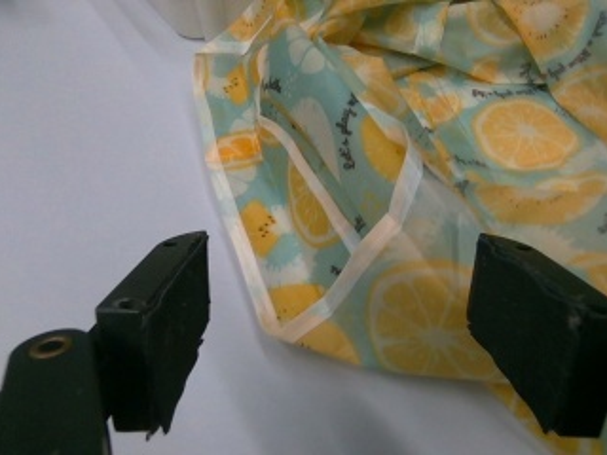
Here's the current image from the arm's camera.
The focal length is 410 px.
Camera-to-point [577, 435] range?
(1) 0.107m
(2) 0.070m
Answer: 2
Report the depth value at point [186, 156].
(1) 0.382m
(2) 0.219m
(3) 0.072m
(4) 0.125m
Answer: 2
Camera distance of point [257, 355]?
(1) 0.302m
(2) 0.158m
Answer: 2
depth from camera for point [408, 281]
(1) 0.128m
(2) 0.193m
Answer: 1
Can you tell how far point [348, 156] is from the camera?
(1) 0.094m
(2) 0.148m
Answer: 2
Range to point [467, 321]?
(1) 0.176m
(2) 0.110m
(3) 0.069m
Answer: 2
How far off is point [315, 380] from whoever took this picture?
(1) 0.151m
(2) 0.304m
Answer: 1
